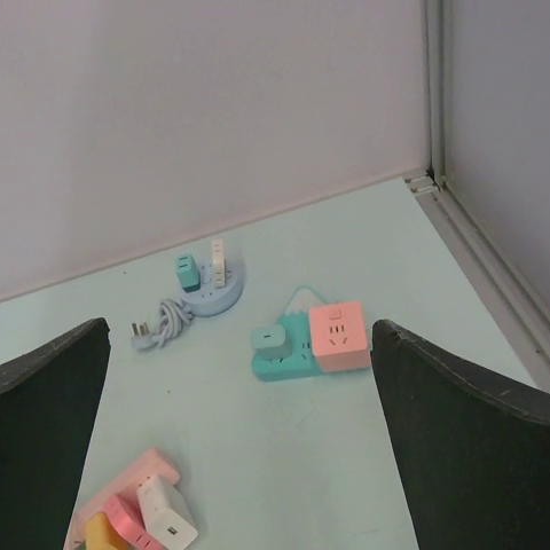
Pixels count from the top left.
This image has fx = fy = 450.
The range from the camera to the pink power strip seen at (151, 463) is 486 mm.
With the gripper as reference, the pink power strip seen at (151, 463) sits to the left.
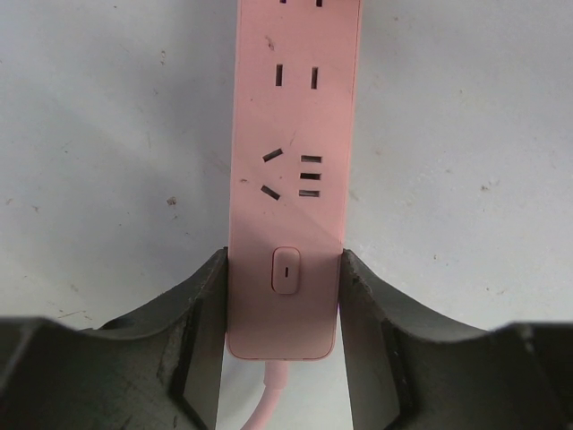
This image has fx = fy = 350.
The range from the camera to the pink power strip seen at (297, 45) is 123 mm.
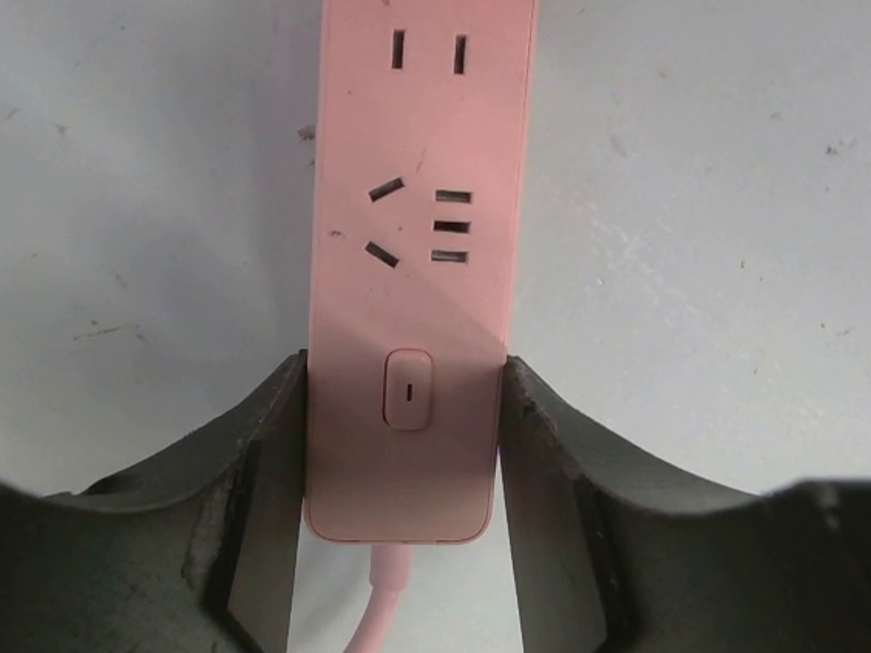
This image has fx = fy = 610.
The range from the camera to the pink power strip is 122 mm.
